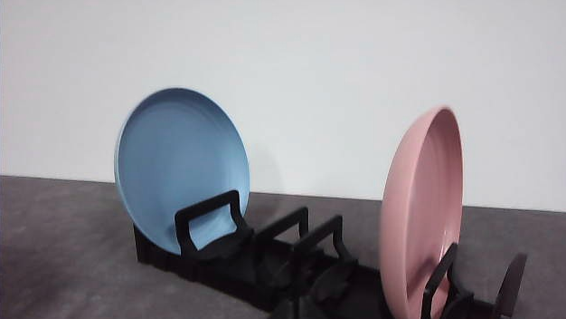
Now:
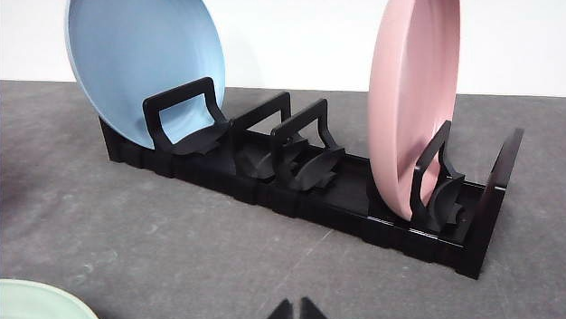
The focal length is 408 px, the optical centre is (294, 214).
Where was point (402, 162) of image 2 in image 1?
[412, 282]
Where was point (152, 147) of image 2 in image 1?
[179, 253]
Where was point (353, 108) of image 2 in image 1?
[366, 216]
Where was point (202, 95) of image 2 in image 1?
[227, 205]
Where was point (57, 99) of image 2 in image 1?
[93, 198]
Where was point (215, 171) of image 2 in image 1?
[236, 279]
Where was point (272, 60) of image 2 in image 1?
[292, 170]
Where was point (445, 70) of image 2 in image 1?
[450, 195]
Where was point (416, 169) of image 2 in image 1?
[425, 292]
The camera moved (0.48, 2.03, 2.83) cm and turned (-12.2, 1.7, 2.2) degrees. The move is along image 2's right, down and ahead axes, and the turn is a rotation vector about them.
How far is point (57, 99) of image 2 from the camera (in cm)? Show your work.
In image 1: (93, 198)
Lens distortion: small
With the camera's turn undone = (93, 198) rotated by (12.2, -1.7, -2.2) degrees = (69, 116)
Parallax in y = 116 - 99 = 17 px
Pixels from centre = 116 - 214 = -98 px
Depth = (focal length * move down - pixels from centre * move ahead) / parallax = (408 * 2.03 - (-98) * 2.83) / 17 = (828.24 - (-277.34)) / 17 = 1105.58 / 17 = 65.0 cm
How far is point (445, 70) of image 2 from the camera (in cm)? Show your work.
In image 1: (450, 195)
Lens distortion: small
With the camera's turn undone = (450, 195) rotated by (12.2, -1.7, -2.2) degrees = (439, 100)
Parallax in y = 100 - 70 = 30 px
Pixels from centre = 100 - 214 = -114 px
Depth = (focal length * move down - pixels from centre * move ahead) / parallax = (408 * 2.03 - (-114) * 2.83) / 30 = (828.24 - (-322.62)) / 30 = 1150.86 / 30 = 38.4 cm
